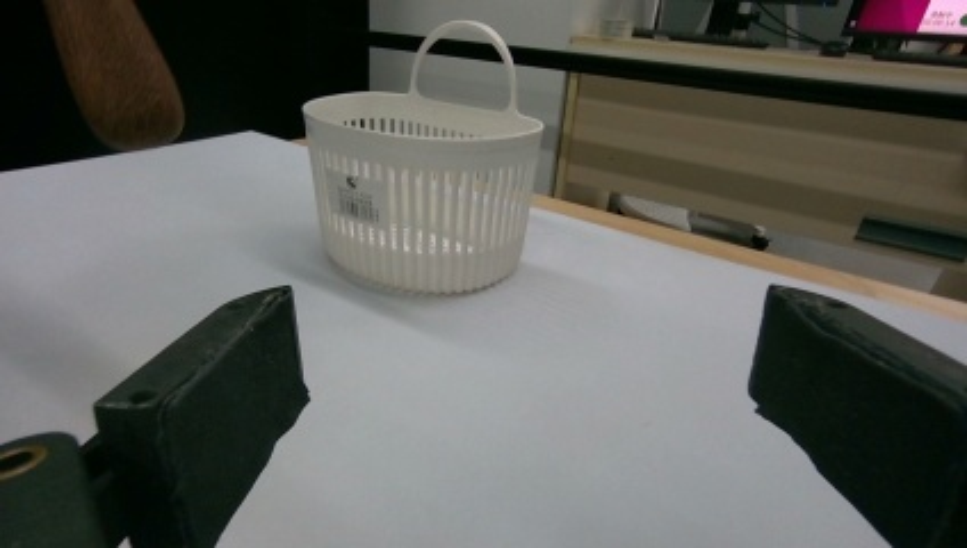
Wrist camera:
Input: Width across the basket, please.
Output: About 0.141 m.
